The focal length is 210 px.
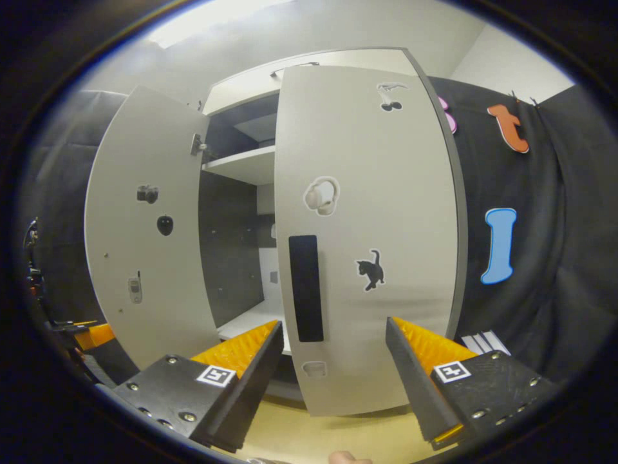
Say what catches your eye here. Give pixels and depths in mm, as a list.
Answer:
- shelf (244, 164): 429 mm

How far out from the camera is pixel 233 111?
40.3cm

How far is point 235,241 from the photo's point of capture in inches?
22.05

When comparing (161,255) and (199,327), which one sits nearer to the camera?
(161,255)

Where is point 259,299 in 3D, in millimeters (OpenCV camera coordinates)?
(-172, 257, 651)

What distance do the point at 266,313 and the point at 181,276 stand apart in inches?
12.11

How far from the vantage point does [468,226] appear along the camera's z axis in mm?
529

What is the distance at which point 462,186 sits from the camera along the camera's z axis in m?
0.238

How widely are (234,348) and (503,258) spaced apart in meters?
0.828

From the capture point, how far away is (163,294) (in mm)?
299

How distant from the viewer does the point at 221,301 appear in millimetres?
479

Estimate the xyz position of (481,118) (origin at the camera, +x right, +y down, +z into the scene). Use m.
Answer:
(0.644, -0.513, 0.460)

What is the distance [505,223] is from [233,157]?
0.858 meters

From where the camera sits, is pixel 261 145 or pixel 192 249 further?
pixel 261 145

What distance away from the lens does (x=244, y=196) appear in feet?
1.969

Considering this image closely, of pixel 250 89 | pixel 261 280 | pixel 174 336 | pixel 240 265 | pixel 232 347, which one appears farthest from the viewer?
pixel 261 280

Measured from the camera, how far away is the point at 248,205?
0.617m

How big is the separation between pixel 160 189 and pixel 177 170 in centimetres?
6.2
